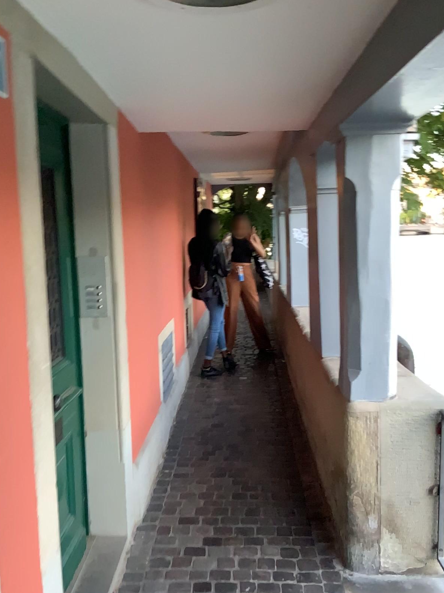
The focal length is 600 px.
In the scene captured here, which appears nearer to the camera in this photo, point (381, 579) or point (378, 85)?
point (378, 85)

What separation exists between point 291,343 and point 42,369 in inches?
103

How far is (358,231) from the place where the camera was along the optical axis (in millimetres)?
2454

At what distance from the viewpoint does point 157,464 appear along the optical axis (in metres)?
3.74

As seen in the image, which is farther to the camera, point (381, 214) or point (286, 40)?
point (381, 214)

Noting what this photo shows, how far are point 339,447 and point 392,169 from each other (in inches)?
46.7

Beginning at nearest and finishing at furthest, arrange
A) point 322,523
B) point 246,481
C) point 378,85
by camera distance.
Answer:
point 378,85
point 322,523
point 246,481

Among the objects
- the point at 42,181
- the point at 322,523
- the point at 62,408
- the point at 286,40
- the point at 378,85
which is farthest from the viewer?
the point at 322,523

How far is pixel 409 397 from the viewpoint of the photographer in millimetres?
2518

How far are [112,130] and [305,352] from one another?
76.5 inches

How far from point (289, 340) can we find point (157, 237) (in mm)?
1138

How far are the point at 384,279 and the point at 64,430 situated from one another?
1521 mm

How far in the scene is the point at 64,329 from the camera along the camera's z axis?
2.51 meters

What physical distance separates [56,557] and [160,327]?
230 cm

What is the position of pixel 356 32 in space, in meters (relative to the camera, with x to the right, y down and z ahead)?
(0.39, -0.77, 1.76)

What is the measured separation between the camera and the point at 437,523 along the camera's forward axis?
2504 mm

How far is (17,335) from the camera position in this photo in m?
1.44

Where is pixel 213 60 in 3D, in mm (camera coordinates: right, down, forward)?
(-29, -786, 1994)

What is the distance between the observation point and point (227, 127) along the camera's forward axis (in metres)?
3.20

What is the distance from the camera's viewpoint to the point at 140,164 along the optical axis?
3563mm

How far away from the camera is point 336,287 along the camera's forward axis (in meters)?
2.51

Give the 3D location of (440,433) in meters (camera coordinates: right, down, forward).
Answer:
(0.91, 0.57, 2.49)

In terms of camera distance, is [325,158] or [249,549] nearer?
[249,549]
